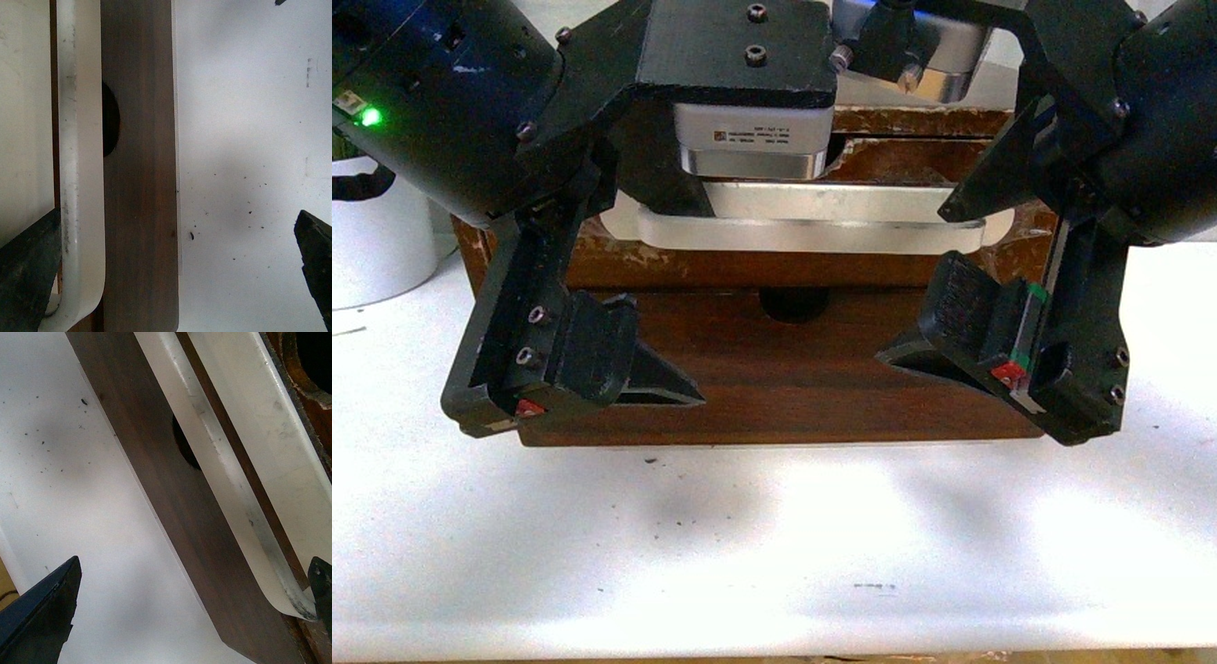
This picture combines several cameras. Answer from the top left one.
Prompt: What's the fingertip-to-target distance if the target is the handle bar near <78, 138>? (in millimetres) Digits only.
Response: 48

